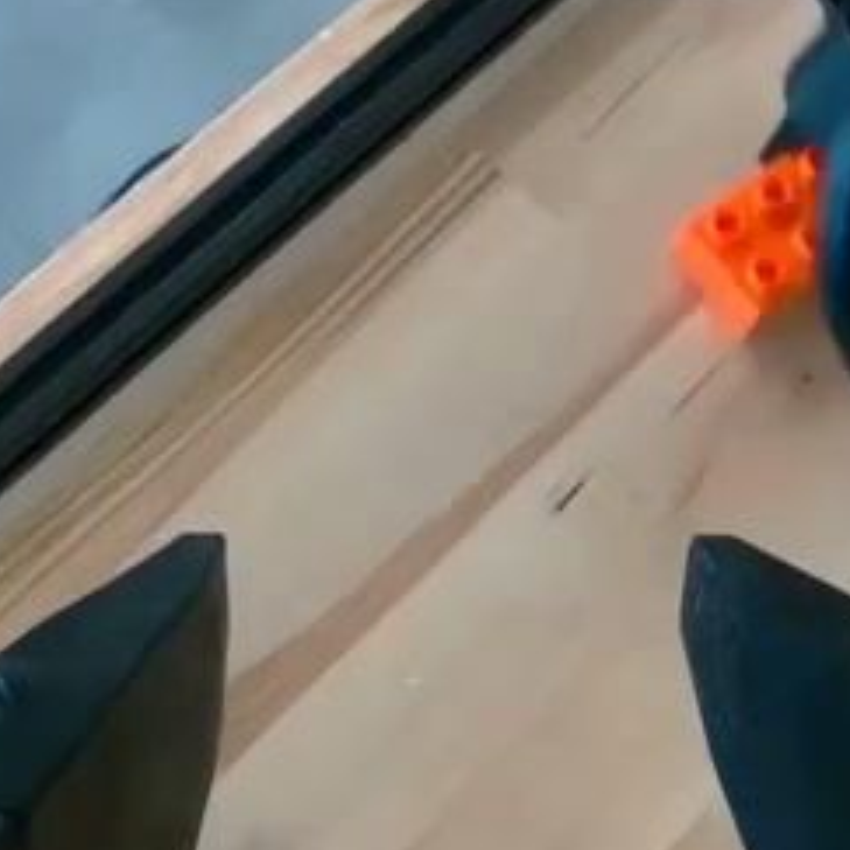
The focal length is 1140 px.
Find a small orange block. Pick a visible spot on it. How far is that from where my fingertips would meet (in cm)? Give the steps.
Where the fingertips would meet: pixel (479, 593), depth ≈ 11.0 cm
Small orange block: pixel (743, 243), depth ≈ 30.8 cm
Ahead = object depth - fingertip depth = 30.8 - 11.0 = 19.8 cm
Right of the fingertips ≈ 9.0 cm
Down from the fingertips ≈ -6.1 cm
Straight-line distance = sqrt(ahead^2 + right^2 + down^2) = sqrt(19.8^2 + 9.0^2 + (-6.1)^2) = 22.6 cm
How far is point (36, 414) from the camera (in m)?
0.302
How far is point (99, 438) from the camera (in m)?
0.310
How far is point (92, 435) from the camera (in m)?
0.310
